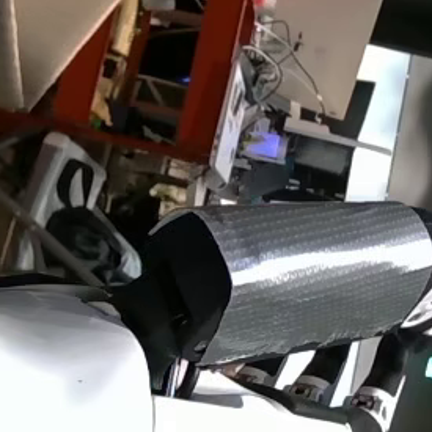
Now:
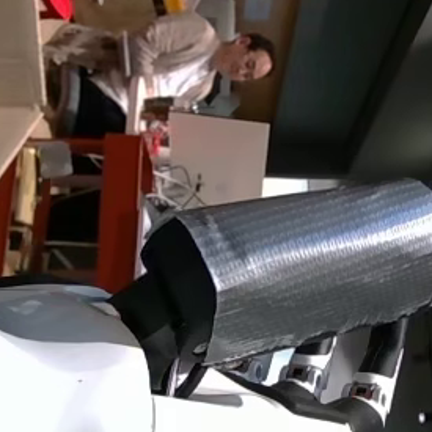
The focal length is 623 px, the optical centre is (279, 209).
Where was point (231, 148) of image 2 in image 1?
[338, 12]
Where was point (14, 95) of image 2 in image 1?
out of view
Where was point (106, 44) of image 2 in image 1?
out of view
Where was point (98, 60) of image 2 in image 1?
out of view
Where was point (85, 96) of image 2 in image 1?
out of view
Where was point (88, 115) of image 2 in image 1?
out of view
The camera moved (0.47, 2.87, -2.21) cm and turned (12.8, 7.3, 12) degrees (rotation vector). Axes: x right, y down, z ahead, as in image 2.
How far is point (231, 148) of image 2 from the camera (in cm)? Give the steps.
In image 1: (338, 12)
Lens distortion: small
Corrected for the turn = (338, 12) rotated by (-12.8, -7.3, -12) degrees = (232, 157)
Parallax in y = 157 - 148 = 9 px, too small to triangulate
Estimated depth: about 198.4 cm
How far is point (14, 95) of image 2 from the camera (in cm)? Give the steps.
In image 1: out of view, so can't triangulate
Estimated depth: about 48.2 cm
